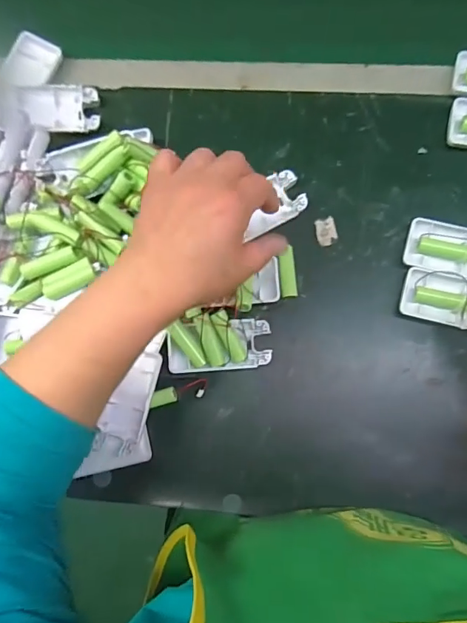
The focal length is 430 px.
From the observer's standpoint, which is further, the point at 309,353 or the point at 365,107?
the point at 365,107

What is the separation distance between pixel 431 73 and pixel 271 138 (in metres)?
0.168

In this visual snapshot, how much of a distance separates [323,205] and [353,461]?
0.807 ft

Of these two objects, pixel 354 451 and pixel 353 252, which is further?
pixel 353 252

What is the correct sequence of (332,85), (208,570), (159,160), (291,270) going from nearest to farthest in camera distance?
(208,570)
(159,160)
(291,270)
(332,85)

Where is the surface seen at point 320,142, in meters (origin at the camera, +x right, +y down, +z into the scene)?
(0.087, -0.165, 0.446)

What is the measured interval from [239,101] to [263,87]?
28mm

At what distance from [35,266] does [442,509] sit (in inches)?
16.40

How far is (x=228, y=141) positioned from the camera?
0.460 m

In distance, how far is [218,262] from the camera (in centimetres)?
28.2

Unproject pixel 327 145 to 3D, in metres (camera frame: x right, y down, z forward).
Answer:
(0.095, -0.162, 0.445)

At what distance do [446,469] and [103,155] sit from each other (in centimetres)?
41.7

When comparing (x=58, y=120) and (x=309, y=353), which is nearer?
(x=309, y=353)

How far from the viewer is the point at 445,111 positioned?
43.2 centimetres

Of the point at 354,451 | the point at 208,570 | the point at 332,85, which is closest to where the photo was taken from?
the point at 208,570

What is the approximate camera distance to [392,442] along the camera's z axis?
368mm

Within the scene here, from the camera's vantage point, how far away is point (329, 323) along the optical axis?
405mm

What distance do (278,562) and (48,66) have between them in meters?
0.501

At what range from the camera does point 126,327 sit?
0.913 feet

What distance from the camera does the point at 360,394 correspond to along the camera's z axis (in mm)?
384

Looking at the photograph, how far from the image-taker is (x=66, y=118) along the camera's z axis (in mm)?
465

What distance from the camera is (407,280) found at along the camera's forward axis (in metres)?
0.398

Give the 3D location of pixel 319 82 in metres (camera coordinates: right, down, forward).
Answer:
(0.088, -0.227, 0.458)
